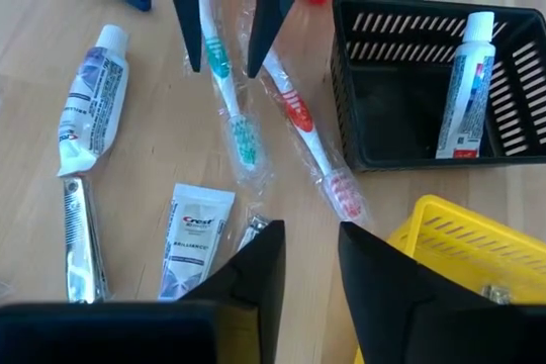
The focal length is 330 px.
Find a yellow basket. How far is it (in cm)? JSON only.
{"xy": [468, 268], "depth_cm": 21.5}
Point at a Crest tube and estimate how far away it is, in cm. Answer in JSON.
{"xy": [195, 226], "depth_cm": 19.0}
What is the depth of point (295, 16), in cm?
25.6
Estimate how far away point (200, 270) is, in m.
0.177
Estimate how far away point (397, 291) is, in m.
0.064
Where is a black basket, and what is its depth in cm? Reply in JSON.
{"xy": [437, 91], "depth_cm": 25.9}
